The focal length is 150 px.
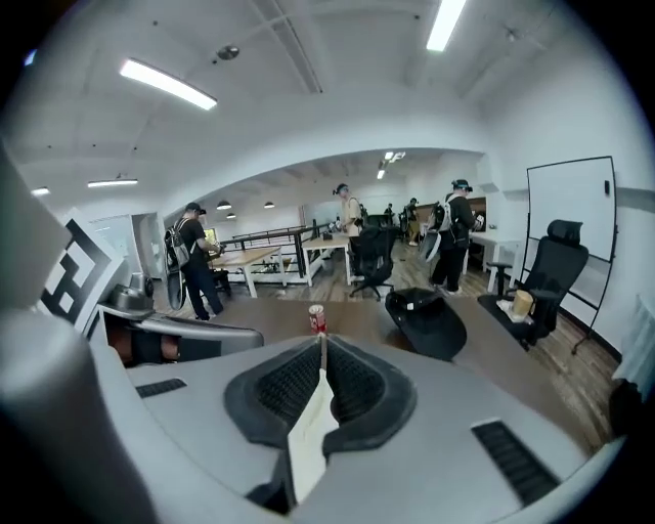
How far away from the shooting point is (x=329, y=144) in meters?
2.09

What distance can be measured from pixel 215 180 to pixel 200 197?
63.8cm

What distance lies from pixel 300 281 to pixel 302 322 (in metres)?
2.24

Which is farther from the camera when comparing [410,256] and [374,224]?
[410,256]

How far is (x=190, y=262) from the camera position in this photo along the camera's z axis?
1.46m

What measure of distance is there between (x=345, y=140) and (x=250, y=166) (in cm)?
173.3

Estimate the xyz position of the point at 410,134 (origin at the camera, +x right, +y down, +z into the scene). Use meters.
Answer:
(1.293, -1.884, 1.789)

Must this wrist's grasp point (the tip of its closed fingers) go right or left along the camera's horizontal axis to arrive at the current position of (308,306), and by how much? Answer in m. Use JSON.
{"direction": "left", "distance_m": 0.072}

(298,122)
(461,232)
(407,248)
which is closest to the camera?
(461,232)

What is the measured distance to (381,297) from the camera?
2016 millimetres

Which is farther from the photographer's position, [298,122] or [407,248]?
[407,248]

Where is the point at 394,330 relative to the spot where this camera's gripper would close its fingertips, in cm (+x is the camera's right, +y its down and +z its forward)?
(23.8, 18.8, 35.9)

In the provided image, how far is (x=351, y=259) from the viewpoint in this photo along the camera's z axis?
2.31 metres

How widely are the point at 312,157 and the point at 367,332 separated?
2552mm

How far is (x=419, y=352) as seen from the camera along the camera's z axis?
0.33m

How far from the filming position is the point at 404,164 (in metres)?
4.42

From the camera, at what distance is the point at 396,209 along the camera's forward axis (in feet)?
16.35

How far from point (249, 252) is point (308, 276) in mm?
1150

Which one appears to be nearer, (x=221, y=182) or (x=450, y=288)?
(x=450, y=288)

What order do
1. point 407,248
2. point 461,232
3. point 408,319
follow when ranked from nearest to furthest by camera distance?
point 408,319 → point 461,232 → point 407,248

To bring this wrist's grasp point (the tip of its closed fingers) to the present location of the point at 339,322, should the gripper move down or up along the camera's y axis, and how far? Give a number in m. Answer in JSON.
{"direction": "down", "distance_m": 0.187}

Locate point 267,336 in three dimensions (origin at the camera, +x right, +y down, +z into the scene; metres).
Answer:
(-0.210, 0.282, 0.505)

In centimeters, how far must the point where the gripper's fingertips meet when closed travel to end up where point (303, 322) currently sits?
51.0

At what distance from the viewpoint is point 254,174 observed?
8.024 ft

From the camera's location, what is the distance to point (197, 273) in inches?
59.73

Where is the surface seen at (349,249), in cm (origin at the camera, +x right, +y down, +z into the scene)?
(37.0, -14.5, 237.8)

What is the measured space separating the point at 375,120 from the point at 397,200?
11.485ft
